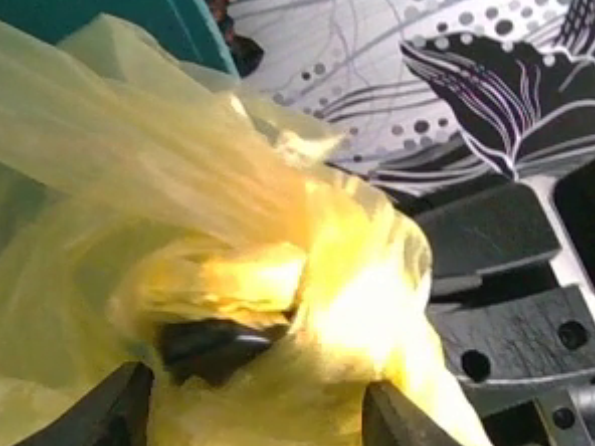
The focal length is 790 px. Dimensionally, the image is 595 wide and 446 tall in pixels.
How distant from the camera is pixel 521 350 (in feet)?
0.591

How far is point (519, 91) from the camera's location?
2.623 feet

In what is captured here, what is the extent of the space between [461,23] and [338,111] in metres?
0.163

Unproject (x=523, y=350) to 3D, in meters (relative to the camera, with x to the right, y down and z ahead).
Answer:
(0.052, 0.030, 0.180)

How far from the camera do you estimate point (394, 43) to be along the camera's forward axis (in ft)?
2.733

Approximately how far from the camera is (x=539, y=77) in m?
0.787

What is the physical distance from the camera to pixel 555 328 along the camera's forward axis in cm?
18.7

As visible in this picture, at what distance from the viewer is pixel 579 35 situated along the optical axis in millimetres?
758

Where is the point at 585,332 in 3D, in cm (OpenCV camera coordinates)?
(7.0, 2.7, 19.1)

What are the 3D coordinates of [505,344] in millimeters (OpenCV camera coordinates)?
(47, 28, 178)

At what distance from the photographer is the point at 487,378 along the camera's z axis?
0.567 feet

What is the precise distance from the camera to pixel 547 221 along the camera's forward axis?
0.203 m

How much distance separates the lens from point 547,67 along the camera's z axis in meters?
0.781
